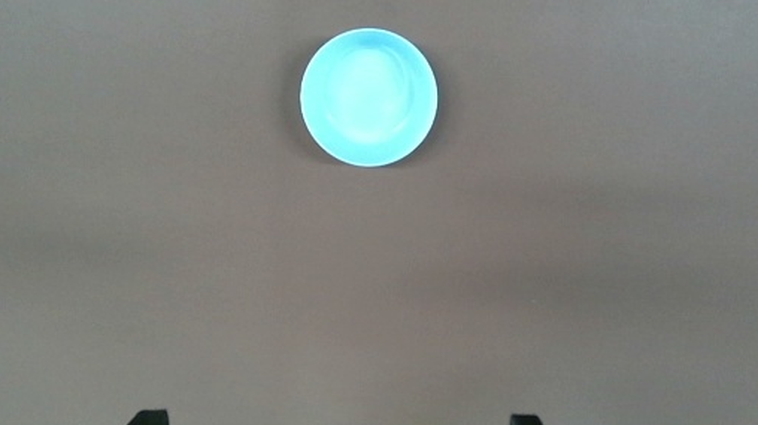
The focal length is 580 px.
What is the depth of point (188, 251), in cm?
58.7
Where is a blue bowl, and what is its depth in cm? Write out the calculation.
Location: (369, 97)
Opposite edges: (319, 48), (417, 146)
Size in the image = √((417 - 319)² + (146 - 48)²) = 139 px
Real size ≈ 12.4 cm
Depth = focal length · real size / size in the image = 580 · 12.4 / 139 = 51.7 cm
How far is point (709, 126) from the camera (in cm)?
56.9
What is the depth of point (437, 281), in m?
0.608
